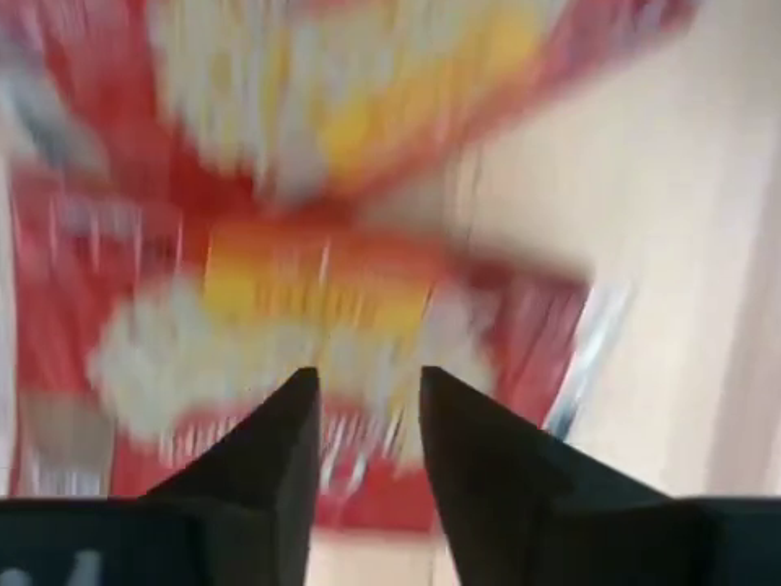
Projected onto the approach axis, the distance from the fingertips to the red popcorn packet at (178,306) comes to 37 millimeters.
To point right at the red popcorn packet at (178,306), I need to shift 51 millimeters left and 3 millimeters up.
